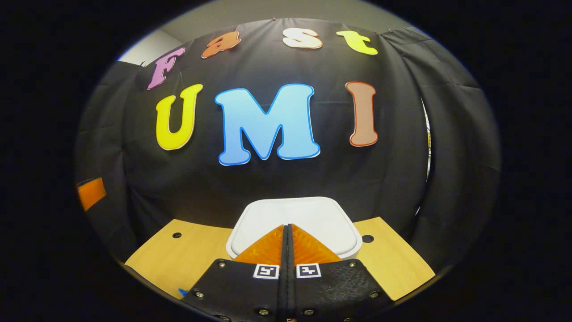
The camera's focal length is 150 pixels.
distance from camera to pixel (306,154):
18.4 in
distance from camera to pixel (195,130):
17.7 in
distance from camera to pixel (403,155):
18.2 in
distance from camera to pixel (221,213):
21.0 in
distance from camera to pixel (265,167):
19.0 in
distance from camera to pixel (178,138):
17.7 in
